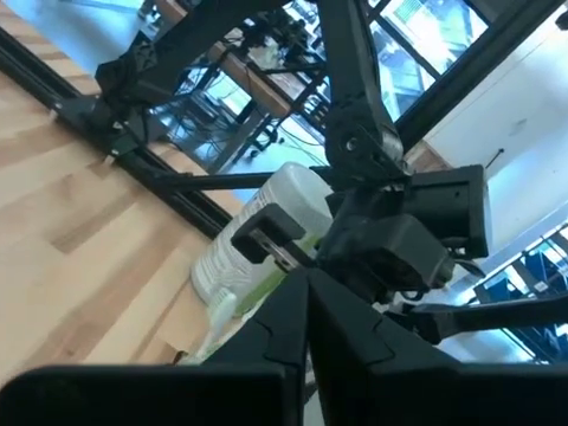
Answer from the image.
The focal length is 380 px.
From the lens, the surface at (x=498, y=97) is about 421.2 cm away.
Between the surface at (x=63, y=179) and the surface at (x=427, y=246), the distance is 47.2 cm.
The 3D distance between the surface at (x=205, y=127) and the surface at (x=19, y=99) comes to 226.0 cm.
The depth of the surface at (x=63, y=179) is 50.9 cm.
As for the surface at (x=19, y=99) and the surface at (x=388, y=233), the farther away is the surface at (x=19, y=99).
